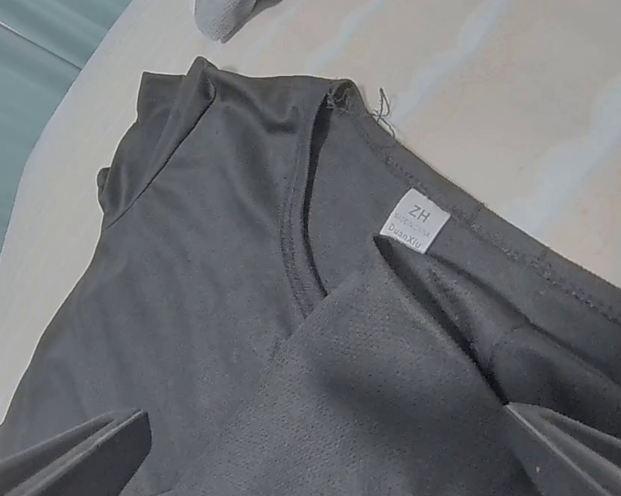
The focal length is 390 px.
The point at (581, 133) is how far from the camera, in meters? From the viewpoint of this photo, the point at (581, 133) is 0.110 metres away.
Looking at this photo, what's the depth of the point at (561, 459), in meters? In camera coordinates, the point at (561, 459) has a depth of 0.063 metres.
I'd like to know the distance between the point at (617, 188) and the point at (561, 459). I need it in meters. Taking depth into account, the point at (617, 188) and the point at (561, 459) are 0.083 metres apart.
dist the point at (432, 365) to the point at (581, 133), in meters? distance from the point at (432, 365) to the point at (581, 133) is roughly 0.091 metres
Please give distance of the point at (218, 383) from the point at (12, 42). I need it in meters. The vector from the point at (218, 383) to the point at (12, 42) has a length of 1.734 metres.
the depth at the point at (426, 21), in meters? The depth of the point at (426, 21) is 0.170 metres.
